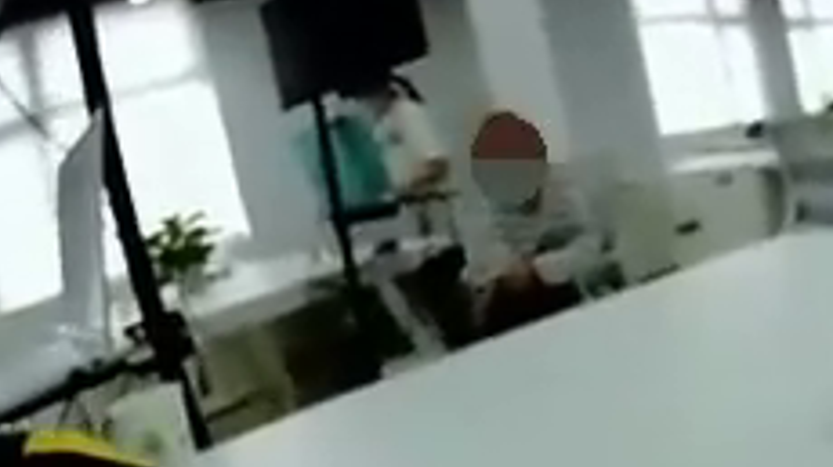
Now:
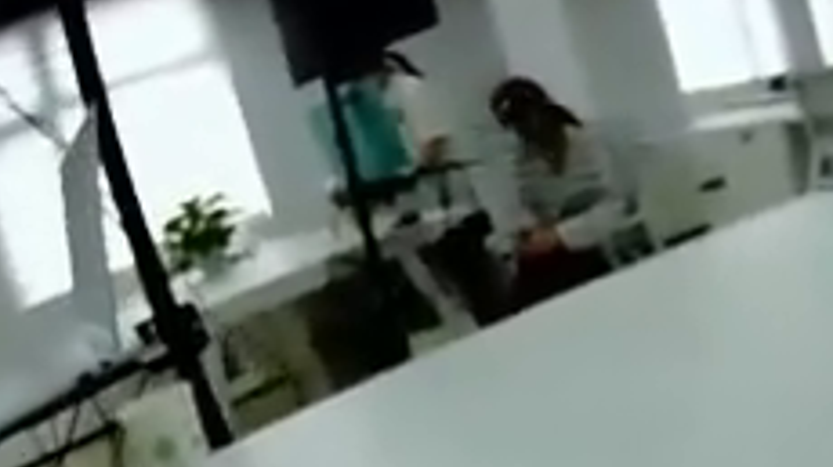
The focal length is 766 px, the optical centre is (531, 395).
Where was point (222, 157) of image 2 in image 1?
[206, 176]
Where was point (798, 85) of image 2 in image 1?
[776, 131]
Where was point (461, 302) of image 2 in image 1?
[434, 330]
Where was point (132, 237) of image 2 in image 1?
[125, 242]
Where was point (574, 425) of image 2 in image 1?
[553, 437]
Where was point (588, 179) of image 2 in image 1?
[564, 217]
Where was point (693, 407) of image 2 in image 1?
[667, 423]
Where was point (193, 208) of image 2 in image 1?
[174, 224]
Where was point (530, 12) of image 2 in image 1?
[517, 48]
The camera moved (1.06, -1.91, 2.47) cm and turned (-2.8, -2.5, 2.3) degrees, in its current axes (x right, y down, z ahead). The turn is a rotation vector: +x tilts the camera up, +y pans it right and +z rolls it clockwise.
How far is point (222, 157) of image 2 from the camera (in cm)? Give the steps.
In image 1: (206, 176)
Lens distortion: too large to triangulate
Estimated depth ≈ 398.0 cm
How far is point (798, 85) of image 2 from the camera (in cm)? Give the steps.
In image 1: (776, 131)
Lens distortion: too large to triangulate
Estimated depth ≈ 274.5 cm
